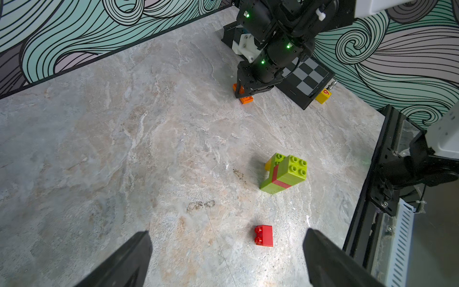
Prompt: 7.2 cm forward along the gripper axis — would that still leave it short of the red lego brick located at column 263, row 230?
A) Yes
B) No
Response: A) Yes

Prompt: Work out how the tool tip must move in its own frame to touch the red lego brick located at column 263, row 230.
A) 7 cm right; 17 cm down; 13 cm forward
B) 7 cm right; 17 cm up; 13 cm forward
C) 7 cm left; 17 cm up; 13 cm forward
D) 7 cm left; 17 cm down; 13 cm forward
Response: A) 7 cm right; 17 cm down; 13 cm forward

